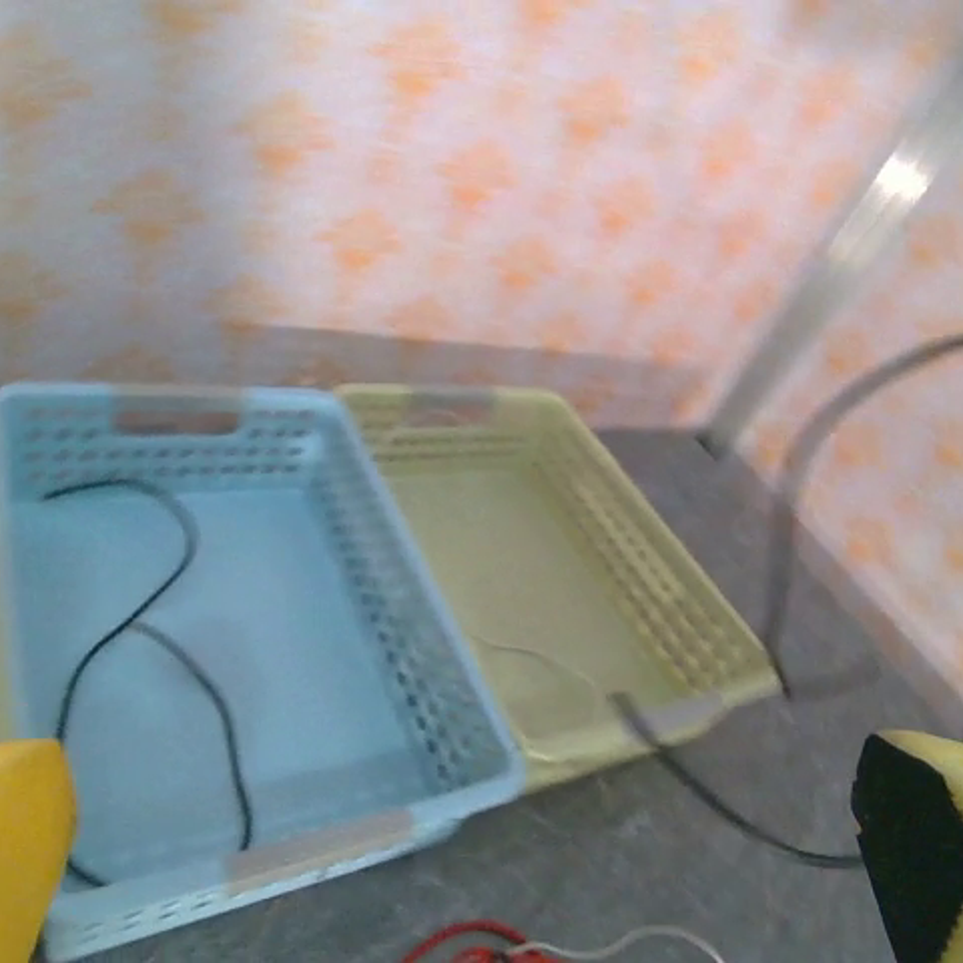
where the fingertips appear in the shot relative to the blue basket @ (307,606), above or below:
Below.
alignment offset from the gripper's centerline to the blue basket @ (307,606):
Left 10 centimetres / down 22 centimetres.
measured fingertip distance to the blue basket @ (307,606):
42 centimetres.
